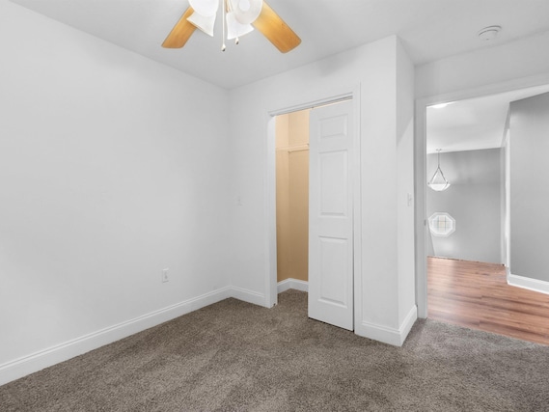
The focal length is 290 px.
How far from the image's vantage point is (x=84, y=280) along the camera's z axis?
221 cm

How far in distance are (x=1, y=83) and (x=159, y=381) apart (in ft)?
7.12

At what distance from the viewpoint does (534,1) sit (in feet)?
6.51

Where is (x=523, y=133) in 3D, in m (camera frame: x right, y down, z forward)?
(3.35, -0.97, 4.09)

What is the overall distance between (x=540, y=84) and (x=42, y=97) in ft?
12.3

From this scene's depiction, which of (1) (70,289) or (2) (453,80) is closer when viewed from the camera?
(1) (70,289)

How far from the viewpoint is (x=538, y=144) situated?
156 inches

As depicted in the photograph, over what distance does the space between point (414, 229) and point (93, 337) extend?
9.67 feet

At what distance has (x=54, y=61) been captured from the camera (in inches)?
80.7

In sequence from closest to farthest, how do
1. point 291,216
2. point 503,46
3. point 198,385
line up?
1. point 198,385
2. point 503,46
3. point 291,216

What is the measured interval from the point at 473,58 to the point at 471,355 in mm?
2427

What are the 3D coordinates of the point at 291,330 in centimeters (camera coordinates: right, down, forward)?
(15, 110, 261)

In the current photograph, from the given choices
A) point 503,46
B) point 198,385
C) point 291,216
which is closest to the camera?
point 198,385

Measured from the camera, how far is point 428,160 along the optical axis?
8.74m

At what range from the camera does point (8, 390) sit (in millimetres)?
1755

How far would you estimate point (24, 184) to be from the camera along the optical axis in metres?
1.91

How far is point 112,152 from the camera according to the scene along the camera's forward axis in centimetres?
239

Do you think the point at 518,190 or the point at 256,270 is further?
the point at 518,190

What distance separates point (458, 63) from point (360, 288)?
217cm

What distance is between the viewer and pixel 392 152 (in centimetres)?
237

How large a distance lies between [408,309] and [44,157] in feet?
10.3

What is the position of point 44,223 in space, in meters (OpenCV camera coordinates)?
(-1.62, 0.12, 2.01)

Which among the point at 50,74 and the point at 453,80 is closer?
the point at 50,74
